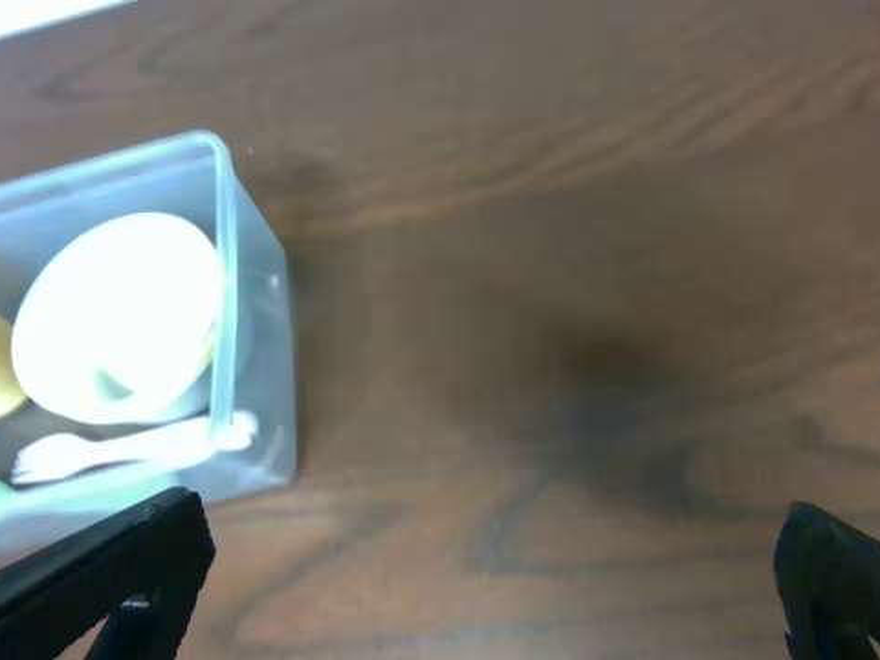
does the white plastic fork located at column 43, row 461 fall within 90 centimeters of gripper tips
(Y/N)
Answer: Y.
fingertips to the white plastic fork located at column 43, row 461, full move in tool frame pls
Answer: 26.1 centimeters left / 14.4 centimeters down / 20.9 centimeters forward.
